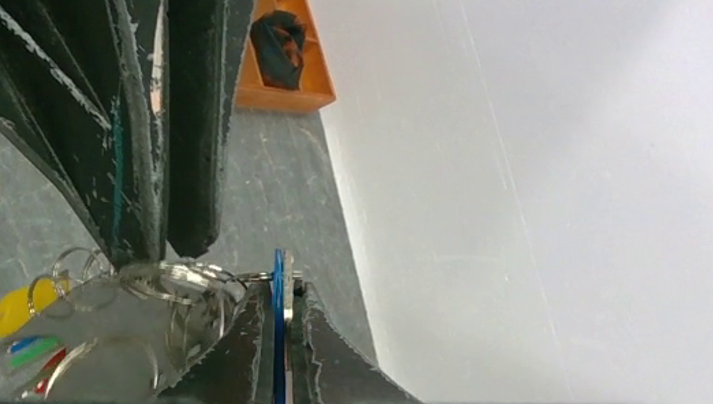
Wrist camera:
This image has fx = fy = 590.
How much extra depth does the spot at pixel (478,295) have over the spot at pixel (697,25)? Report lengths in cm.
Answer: 10.4
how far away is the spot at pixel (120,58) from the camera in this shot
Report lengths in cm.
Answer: 11.5
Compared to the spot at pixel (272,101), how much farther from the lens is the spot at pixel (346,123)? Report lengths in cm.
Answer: 15.9
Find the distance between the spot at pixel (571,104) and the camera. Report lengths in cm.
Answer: 74.9
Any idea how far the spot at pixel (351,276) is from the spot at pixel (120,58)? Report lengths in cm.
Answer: 73.3
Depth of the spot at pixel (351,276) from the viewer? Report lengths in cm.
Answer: 83.5
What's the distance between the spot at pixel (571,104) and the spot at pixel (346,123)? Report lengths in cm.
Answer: 31.1
